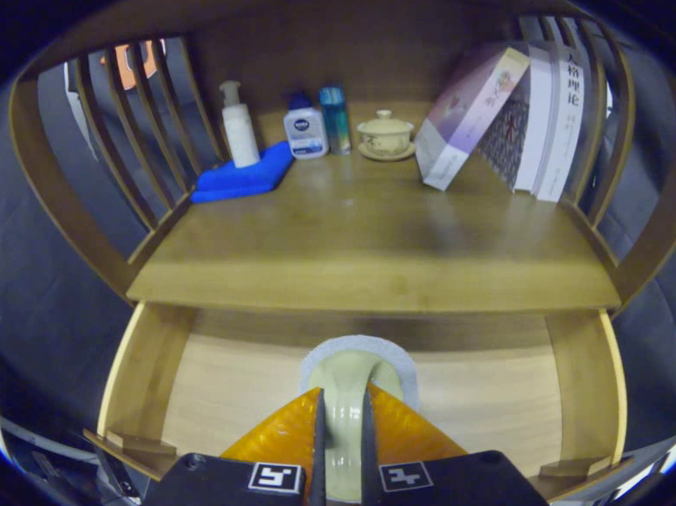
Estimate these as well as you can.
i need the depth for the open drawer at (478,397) From where the picture was taken, the open drawer at (478,397) is about 23.3 centimetres away.
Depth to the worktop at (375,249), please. Along the camera's viewing axis, the worktop at (375,249) is 25.3 centimetres out.
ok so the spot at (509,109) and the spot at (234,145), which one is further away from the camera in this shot Given the spot at (509,109) and the spot at (234,145), the farther one from the lens is the spot at (234,145).
